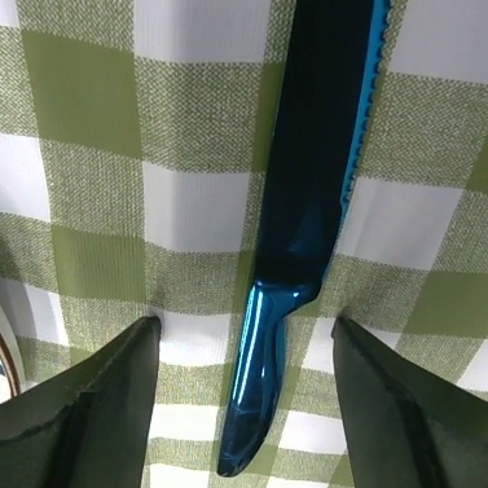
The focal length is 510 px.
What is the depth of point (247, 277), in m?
0.14
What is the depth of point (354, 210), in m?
0.12
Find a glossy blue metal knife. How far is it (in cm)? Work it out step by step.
Position in the image: (316, 168)
Edges: (262, 204), (344, 219)
Span in pixels = sqrt((344 - 262)^2 + (219 - 204)^2) = 83 px
Physical span: about 2.0 cm
Depth = focal length * physical span / span in pixels = 510 * 2.0 / 83 = 12.3 cm
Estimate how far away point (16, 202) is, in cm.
12.7
